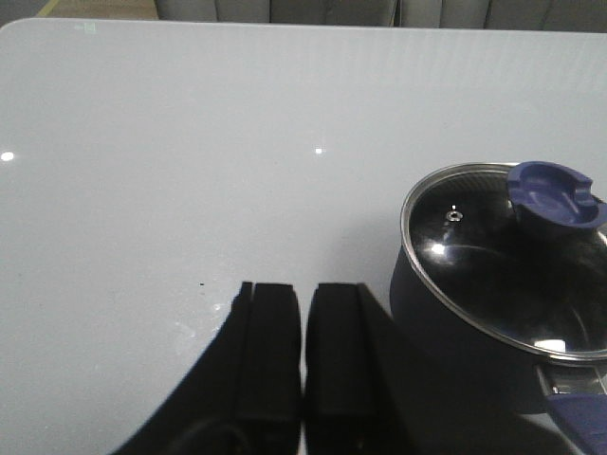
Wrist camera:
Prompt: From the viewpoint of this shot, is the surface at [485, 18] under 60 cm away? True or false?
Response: False

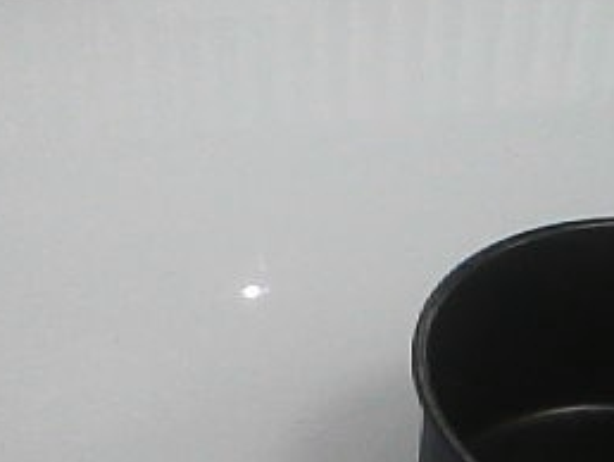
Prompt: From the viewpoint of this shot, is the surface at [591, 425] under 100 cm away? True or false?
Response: True

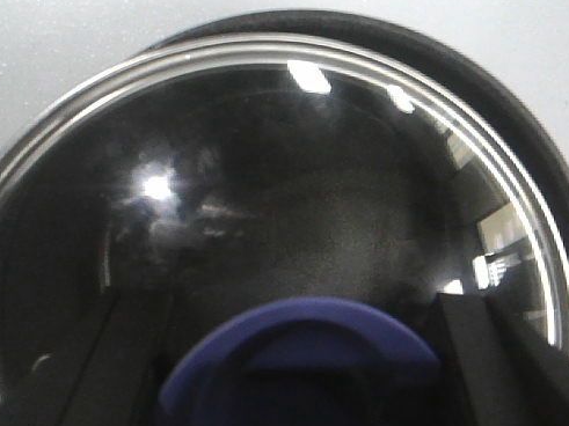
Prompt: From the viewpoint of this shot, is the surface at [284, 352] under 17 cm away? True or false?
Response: True

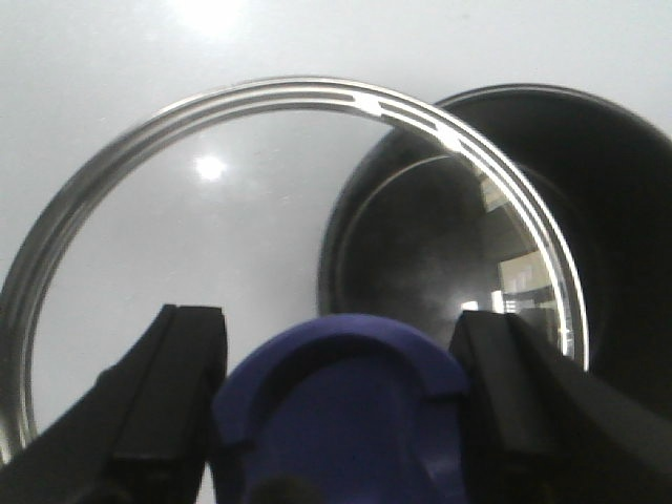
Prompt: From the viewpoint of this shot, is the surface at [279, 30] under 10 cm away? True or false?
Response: False

